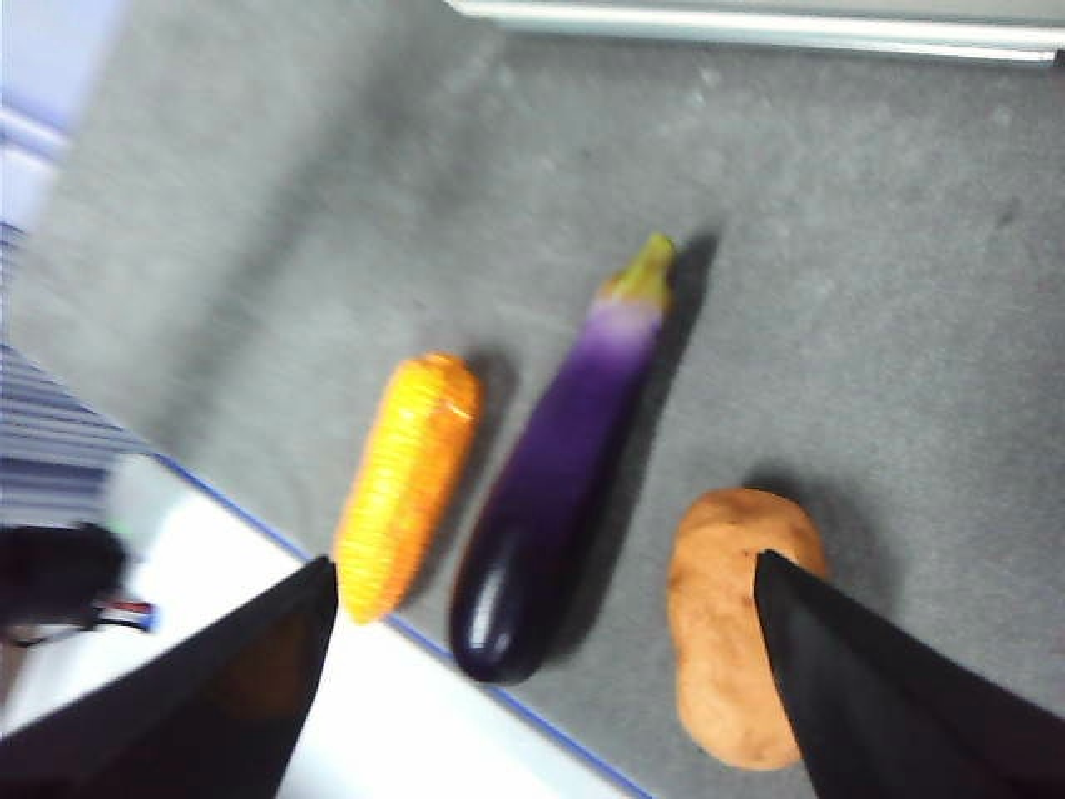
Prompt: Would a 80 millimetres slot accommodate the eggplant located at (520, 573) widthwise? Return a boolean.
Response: true

